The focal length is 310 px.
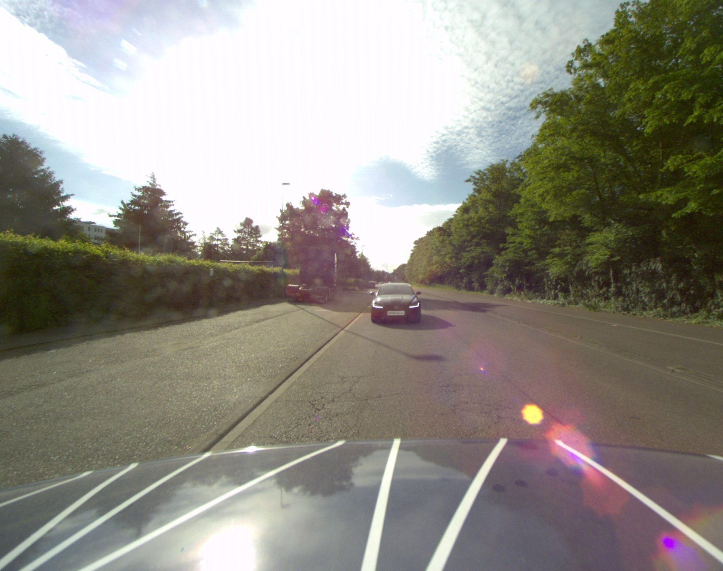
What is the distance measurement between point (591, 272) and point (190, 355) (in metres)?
17.5

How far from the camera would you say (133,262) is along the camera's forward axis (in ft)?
38.6

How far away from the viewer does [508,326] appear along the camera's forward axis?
11246 mm

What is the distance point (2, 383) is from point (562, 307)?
19.6 metres

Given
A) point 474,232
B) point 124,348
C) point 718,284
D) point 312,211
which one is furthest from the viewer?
point 312,211

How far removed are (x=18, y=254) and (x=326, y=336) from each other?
289 inches

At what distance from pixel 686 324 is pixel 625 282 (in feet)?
15.8

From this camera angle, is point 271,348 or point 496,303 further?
point 496,303

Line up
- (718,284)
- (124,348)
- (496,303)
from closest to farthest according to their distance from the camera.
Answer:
(124,348)
(718,284)
(496,303)

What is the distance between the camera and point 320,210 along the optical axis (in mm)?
45209

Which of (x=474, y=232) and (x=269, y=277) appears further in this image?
(x=474, y=232)

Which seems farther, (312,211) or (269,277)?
(312,211)

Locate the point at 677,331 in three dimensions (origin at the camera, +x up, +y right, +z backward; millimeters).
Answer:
(-1358, 9383, -8265)

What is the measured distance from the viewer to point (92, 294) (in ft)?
32.8

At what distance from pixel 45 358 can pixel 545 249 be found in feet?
87.5

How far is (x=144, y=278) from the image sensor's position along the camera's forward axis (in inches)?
468

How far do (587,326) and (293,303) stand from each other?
15899 millimetres

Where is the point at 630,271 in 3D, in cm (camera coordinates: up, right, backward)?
(58, 1102, -1158)

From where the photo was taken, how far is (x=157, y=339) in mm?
8716

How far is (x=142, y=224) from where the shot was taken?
33.1 m

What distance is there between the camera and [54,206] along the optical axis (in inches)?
1164

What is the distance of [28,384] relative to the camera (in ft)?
17.4

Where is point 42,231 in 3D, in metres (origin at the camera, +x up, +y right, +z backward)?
(4.47, -25.69, -29.04)
